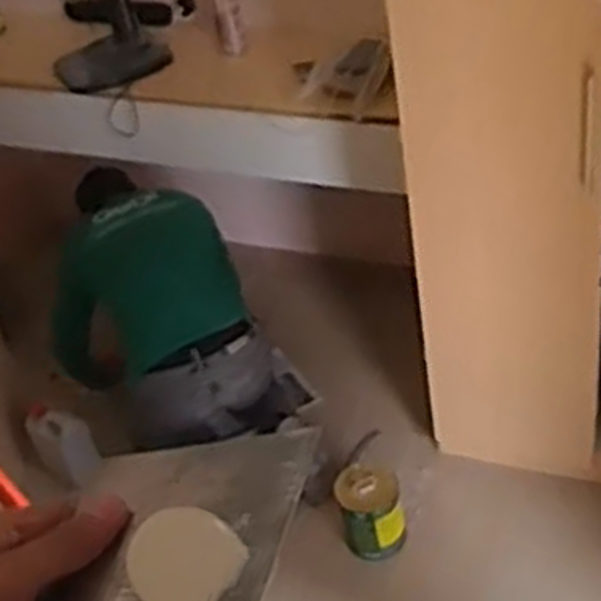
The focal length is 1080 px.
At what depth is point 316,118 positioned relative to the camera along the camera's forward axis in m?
2.853

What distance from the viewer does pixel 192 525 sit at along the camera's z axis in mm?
424

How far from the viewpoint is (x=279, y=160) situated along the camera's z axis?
297.1 centimetres

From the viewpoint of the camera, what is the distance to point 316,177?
297.3 cm

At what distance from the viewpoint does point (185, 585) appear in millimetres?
403

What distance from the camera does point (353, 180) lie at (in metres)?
2.936

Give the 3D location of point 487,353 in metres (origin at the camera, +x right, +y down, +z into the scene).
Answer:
(0.451, 0.127, 2.577)

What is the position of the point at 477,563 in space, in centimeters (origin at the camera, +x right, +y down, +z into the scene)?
(42.5, 63.2, 251.8)

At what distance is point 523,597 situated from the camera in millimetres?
2393

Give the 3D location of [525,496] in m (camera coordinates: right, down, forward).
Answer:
(0.560, 0.488, 2.617)

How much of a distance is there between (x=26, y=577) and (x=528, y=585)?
2.169m

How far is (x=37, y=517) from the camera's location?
1.429ft

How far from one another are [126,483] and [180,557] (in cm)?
5.2

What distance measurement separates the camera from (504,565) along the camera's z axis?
8.107 ft

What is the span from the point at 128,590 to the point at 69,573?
25 mm

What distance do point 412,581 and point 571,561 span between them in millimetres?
386
